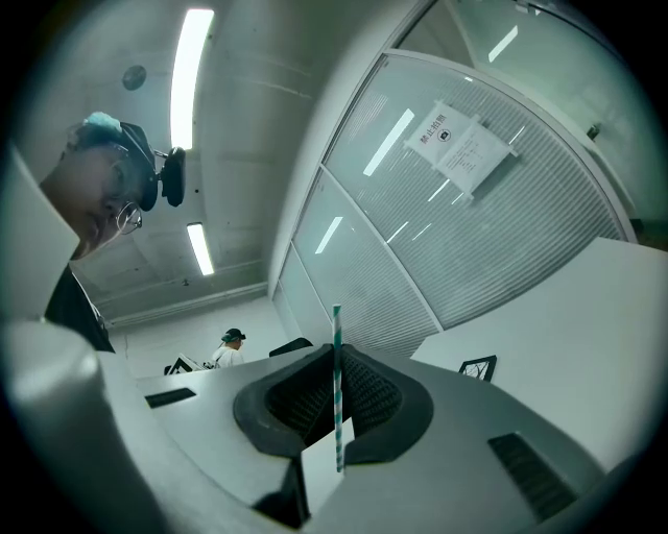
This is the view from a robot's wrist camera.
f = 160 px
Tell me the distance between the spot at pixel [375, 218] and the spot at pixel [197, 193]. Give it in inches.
about 111.7 inches
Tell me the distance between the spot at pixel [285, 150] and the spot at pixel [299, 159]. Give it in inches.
about 19.7 inches
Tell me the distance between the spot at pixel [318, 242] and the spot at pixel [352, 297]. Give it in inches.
about 26.8 inches
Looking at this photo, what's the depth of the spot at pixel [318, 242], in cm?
about 165.8 centimetres
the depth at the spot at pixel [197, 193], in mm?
about 1961 millimetres
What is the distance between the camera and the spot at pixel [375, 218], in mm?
about 1055 millimetres
